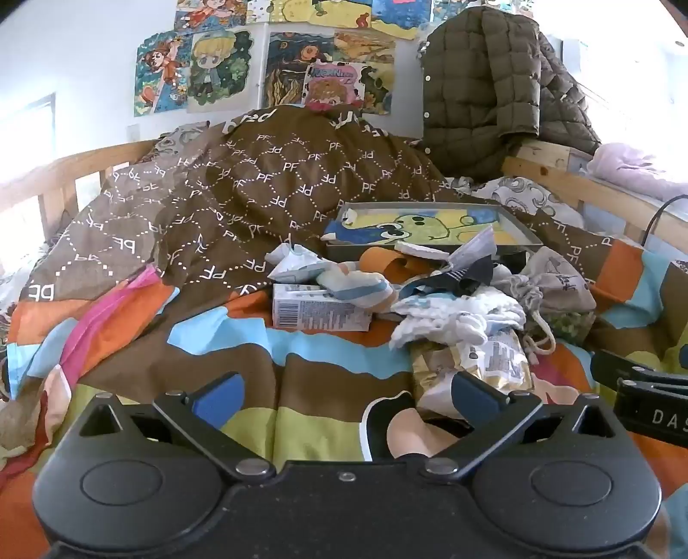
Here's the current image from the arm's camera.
[request] Distance of the surface at (219, 242) from the lens?
[reply] 43.9 centimetres
[request] Give an estimate of the distance between the blue-and-white sock @ (361, 287) and the surface at (219, 242).
[reply] 23.7 centimetres
[request] the quilted jacket @ (485, 86) further than 110 centimetres from cam
Write 1 for yes and 0 for no.
[reply] 0
[request] What's the distance to the blue-and-white sock @ (361, 287) from the camera position?
[reply] 33.8 centimetres
[request] Can you estimate how far the quilted jacket @ (485, 86) is from the orange strip @ (382, 258)?
[reply] 82.0 centimetres
[request] Give me the depth of the gold foil packet @ (485, 361).
[reply] 23.7 centimetres
[request] Camera-wise, the patchwork bedspread @ (301, 387) or the dark cloth @ (469, 273), which is closer?
[reply] the patchwork bedspread
[request] What depth does the camera see the orange strip @ (382, 258) at?
[reply] 38.0 centimetres
